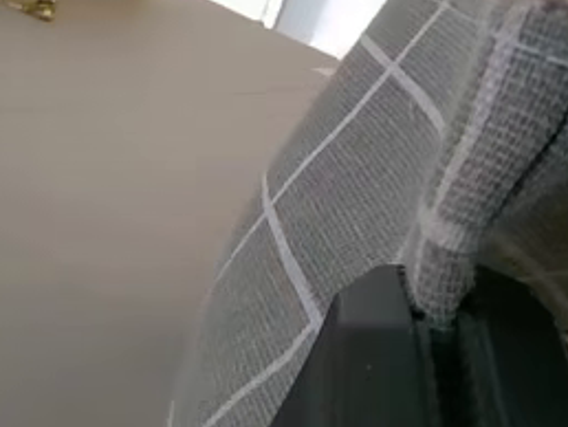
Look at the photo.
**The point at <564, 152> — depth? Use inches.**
approx. 3.0 inches

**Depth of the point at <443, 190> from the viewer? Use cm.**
approx. 7.9 centimeters

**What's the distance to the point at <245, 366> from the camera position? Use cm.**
approx. 12.8 centimeters

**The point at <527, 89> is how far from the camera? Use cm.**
approx. 7.4 centimeters

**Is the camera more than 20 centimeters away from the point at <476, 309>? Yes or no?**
no

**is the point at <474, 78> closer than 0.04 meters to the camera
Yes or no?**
no

